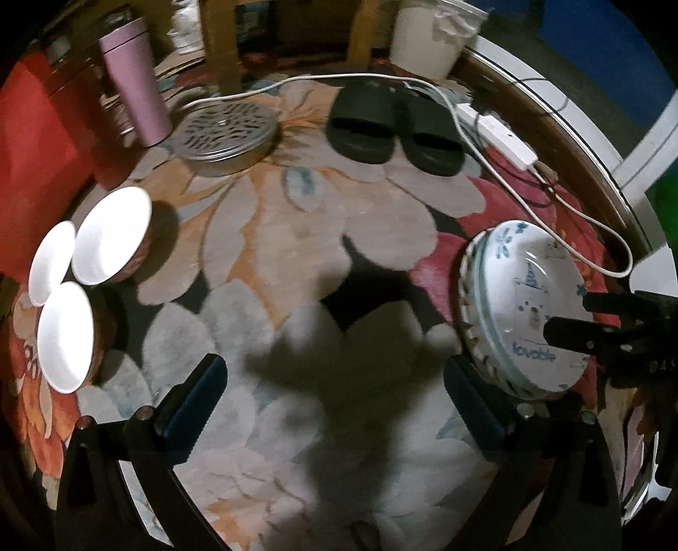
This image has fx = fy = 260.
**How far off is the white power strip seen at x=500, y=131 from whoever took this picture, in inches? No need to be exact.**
I'd estimate 14 in.

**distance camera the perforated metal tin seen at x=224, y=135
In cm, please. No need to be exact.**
26 cm or so.

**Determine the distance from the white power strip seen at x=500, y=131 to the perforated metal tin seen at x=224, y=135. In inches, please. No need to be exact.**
About 19 in.

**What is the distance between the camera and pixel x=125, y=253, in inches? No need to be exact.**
7 in or so.

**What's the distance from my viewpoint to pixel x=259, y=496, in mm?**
159 mm from the camera.

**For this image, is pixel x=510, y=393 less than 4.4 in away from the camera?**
Nope.

